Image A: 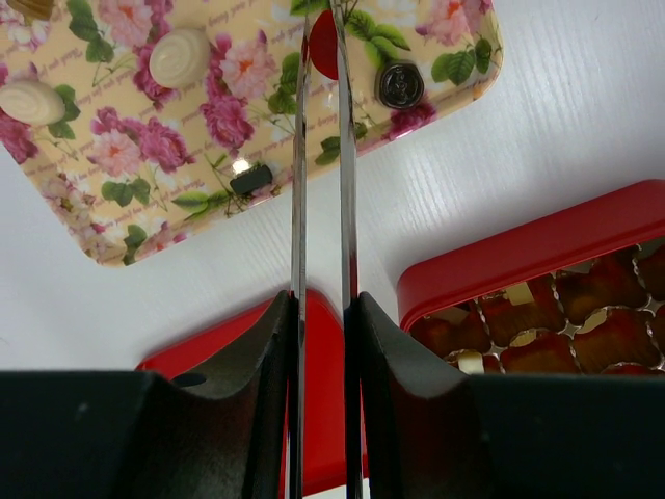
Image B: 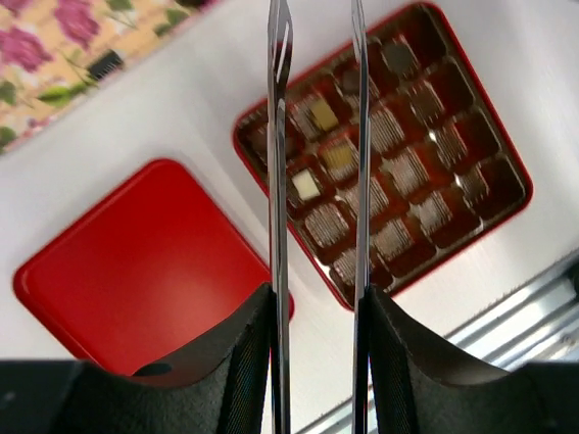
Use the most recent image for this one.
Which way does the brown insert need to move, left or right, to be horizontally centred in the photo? Left
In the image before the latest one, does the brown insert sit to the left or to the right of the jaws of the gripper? Right
